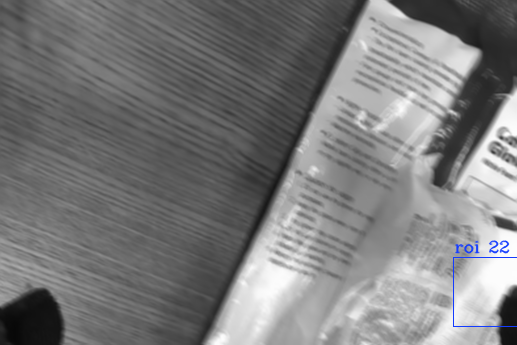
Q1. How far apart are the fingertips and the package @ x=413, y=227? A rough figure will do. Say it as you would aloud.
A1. three inches

